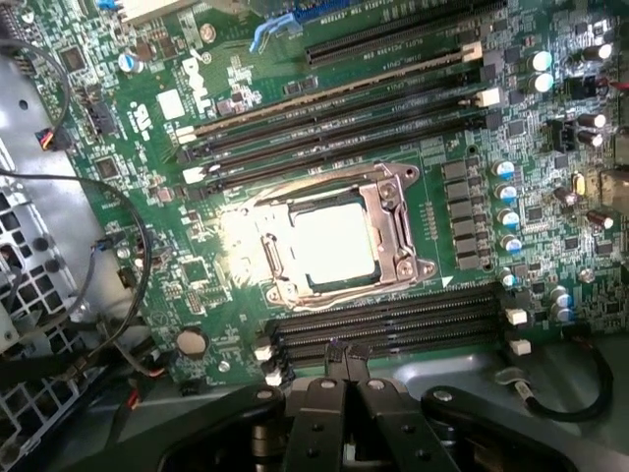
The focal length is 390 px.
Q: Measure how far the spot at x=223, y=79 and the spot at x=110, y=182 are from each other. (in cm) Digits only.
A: 9.4
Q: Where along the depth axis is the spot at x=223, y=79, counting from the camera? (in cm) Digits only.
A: 19.8
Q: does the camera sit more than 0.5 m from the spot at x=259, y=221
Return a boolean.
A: false
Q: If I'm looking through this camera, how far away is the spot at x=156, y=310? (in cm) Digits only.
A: 25.9
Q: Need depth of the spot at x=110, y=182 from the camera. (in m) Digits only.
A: 0.229
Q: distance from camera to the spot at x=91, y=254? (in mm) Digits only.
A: 219
